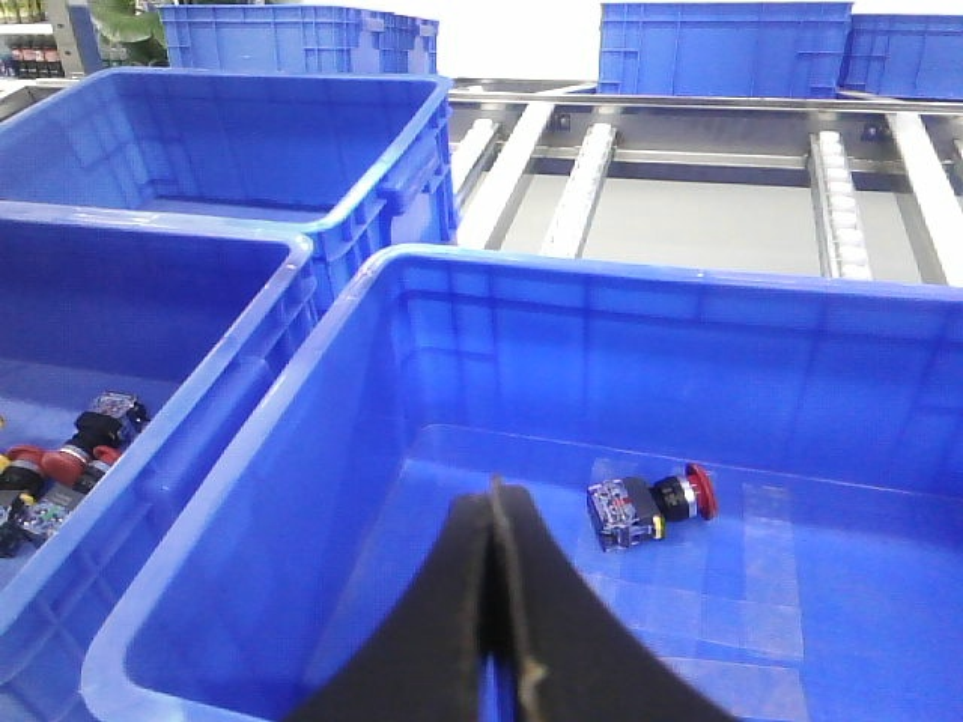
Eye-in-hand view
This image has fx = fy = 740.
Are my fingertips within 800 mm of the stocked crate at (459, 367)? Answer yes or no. Yes.
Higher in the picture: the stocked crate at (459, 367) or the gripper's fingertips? The stocked crate at (459, 367).
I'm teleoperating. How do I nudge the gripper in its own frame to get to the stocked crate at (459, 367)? 19 mm to the left; 135 mm down; 402 mm forward.
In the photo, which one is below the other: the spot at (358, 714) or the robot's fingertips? The spot at (358, 714).
